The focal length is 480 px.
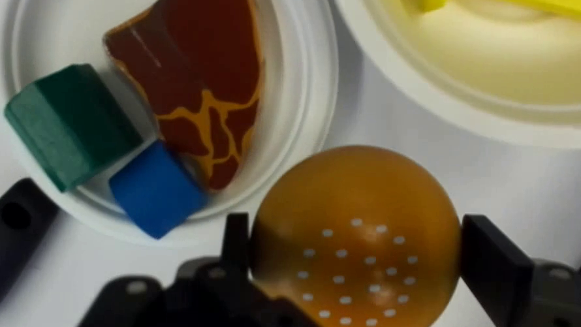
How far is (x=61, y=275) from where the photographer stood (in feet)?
0.786

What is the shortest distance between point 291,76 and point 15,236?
144 millimetres

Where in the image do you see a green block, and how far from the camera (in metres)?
(73, 123), 0.181 metres

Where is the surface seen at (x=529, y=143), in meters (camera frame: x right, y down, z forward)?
(0.087, -0.007, 0.180)

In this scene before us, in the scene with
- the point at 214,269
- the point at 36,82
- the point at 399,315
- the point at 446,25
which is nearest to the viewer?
the point at 214,269

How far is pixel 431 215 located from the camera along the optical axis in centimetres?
14.9

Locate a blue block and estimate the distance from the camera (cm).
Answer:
(157, 188), 19.6 cm

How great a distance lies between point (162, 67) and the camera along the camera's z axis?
0.193 meters

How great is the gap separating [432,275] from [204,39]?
0.121 m

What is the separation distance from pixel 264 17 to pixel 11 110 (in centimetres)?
10.5

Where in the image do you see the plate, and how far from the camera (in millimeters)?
(316,72), 193 millimeters

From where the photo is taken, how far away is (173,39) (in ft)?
0.622

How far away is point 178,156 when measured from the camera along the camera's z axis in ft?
0.663

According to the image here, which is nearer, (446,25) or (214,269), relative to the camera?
(214,269)

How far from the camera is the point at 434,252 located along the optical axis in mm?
147

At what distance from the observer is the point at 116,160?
19.2 centimetres

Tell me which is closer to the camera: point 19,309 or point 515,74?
point 515,74

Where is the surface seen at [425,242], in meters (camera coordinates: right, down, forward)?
(0.041, 0.024, 0.146)

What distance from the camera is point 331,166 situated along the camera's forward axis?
0.507ft

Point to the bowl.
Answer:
[496,121]

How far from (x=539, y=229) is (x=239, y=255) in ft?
0.493
